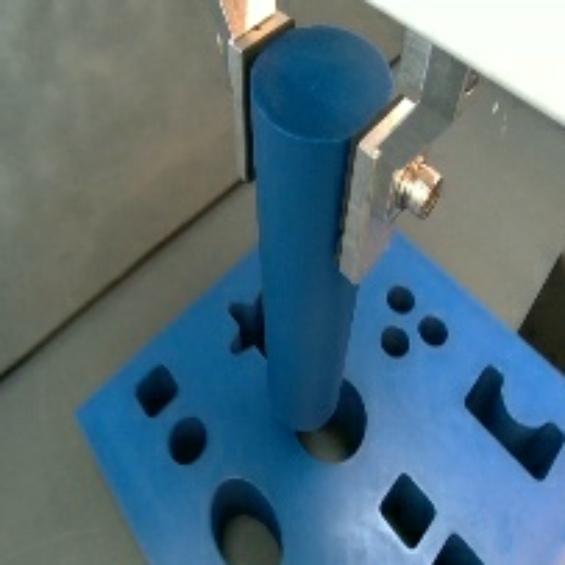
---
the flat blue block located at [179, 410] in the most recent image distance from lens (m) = 0.26
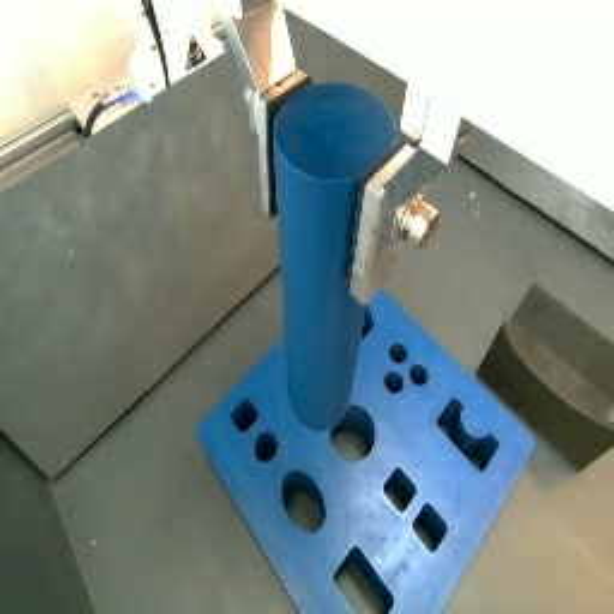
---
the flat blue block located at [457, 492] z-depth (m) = 0.32
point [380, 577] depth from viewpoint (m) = 0.30
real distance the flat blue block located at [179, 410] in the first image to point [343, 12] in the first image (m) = 0.38
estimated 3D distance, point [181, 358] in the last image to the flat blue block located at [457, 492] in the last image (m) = 0.31
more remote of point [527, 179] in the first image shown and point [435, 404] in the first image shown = point [527, 179] in the first image shown
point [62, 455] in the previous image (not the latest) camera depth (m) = 0.30
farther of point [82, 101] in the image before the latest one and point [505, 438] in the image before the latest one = point [82, 101] in the image before the latest one
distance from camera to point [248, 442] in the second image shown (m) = 0.35
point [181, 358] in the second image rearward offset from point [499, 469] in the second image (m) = 0.11
